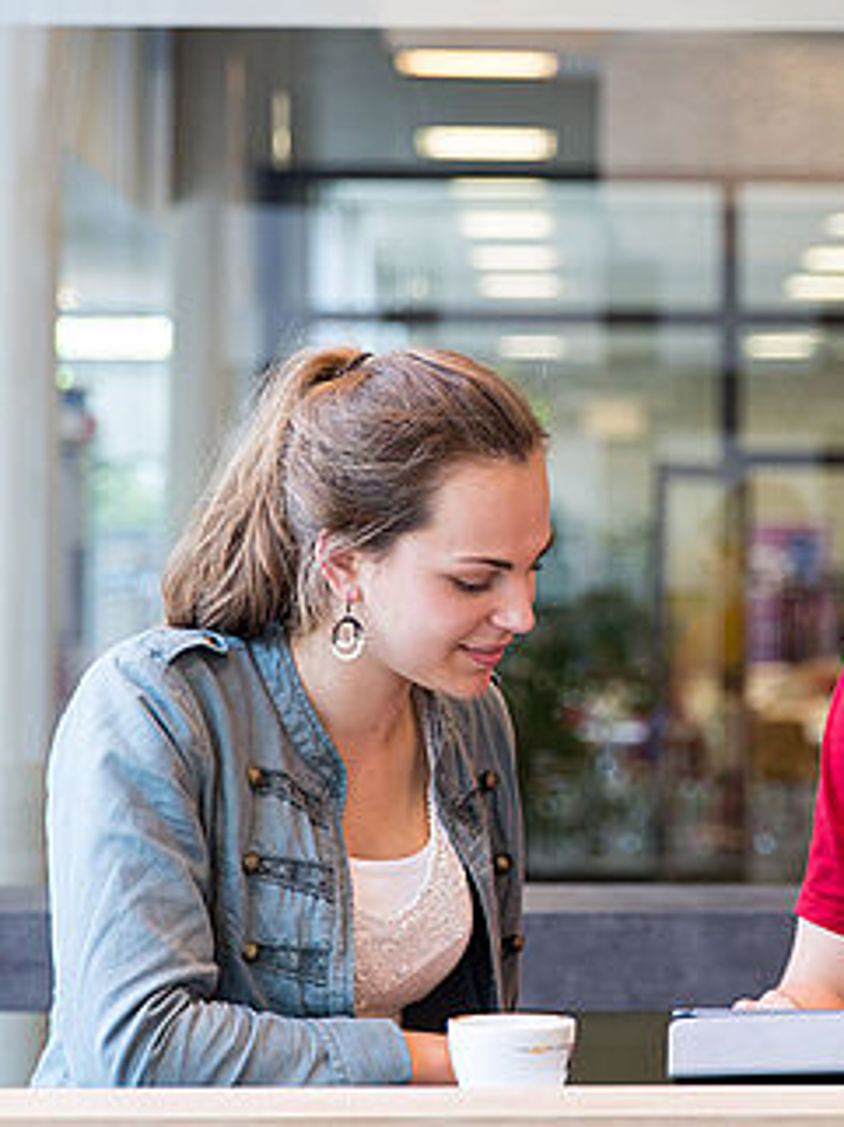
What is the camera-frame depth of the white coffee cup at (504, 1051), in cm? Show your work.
Edges: (447, 1051), (574, 1051)
Actual size parallel to the image plane ≈ 7.9 cm
Size in pixels = 574 - 447 = 127 px
Focal length ≈ 2250 px
Depth = focal length × actual size / size in pixels = 2250 × 7.9 / 127 = 140.0 cm
